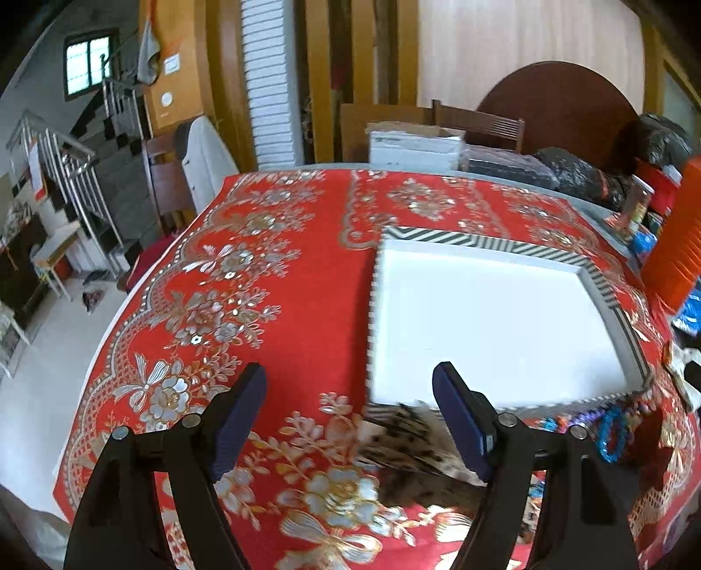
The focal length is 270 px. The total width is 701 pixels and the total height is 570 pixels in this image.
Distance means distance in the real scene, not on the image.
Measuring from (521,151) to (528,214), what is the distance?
70.2cm

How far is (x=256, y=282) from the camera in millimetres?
316

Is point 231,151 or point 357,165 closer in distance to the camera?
point 357,165

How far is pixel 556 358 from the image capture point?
219 millimetres

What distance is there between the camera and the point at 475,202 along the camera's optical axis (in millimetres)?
473

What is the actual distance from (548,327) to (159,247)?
4.494ft

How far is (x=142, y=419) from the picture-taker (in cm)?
18.0

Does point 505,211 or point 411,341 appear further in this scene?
point 505,211

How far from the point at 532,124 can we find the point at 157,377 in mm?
1445

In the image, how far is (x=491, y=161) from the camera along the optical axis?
0.624 metres

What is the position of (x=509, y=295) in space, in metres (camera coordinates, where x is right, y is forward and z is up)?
(0.191, 0.285, -0.001)

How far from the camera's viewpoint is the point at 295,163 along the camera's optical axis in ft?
3.630

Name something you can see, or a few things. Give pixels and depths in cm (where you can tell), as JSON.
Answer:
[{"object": "jewelry", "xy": [611, 431]}, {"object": "red cloth", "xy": [272, 280], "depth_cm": 31.6}]

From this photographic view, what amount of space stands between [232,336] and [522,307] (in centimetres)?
32.5

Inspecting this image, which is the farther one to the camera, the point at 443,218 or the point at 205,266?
the point at 443,218

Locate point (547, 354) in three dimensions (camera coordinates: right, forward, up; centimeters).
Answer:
(20.7, 22.4, -6.3)

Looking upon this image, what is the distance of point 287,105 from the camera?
897mm

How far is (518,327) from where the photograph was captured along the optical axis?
0.825ft
